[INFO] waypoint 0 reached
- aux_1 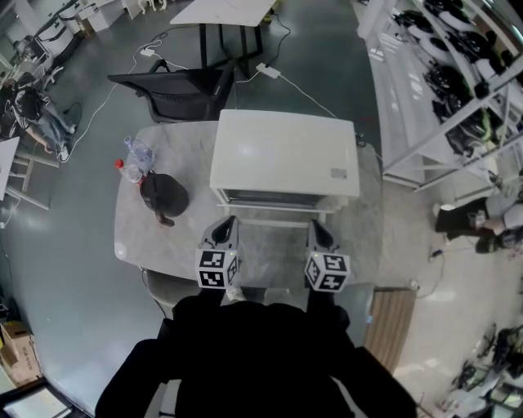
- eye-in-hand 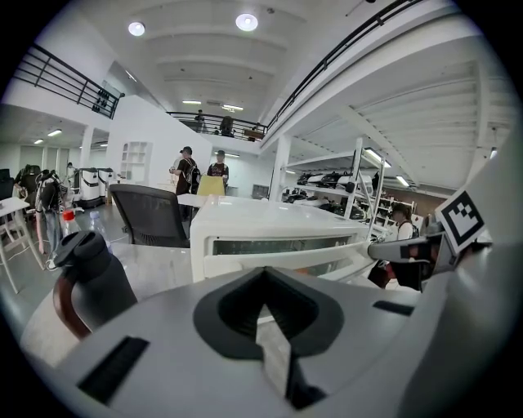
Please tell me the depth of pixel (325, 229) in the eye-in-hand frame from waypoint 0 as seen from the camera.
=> 0.20 meters
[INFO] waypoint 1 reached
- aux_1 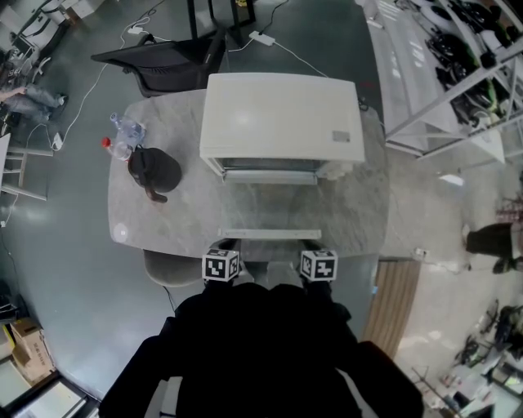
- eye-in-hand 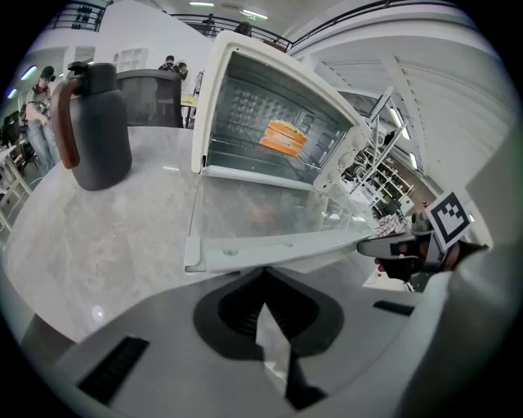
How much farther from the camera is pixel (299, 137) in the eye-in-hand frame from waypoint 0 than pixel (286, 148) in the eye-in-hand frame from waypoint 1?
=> 2.92 meters
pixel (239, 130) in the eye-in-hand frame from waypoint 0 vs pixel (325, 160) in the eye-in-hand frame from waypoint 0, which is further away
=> pixel (239, 130) in the eye-in-hand frame from waypoint 0
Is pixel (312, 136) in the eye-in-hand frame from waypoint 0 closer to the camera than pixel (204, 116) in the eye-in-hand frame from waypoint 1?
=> no
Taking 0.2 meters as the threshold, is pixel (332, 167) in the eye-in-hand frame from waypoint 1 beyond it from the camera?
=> yes
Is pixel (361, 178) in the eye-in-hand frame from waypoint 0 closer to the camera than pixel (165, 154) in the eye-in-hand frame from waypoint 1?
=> no
